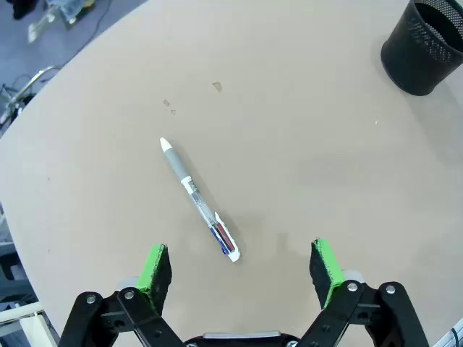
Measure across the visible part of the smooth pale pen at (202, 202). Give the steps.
True span ~ 13.9 cm
Endpoints: (163, 138), (237, 260)
Apparent span = sqrt((237 - 163)**2 + (260 - 138)**2) = 143 px
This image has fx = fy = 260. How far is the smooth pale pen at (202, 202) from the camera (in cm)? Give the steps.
Distance from the camera = focal length * true span / apparent span = 260 * 13.9 / 143 = 25.3 cm
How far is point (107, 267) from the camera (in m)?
0.26
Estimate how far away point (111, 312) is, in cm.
8.9
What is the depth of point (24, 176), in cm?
29.0
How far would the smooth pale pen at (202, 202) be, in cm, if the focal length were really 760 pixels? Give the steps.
Distance from the camera = focal length * true span / apparent span = 760 * 13.9 / 143 = 73.9 cm
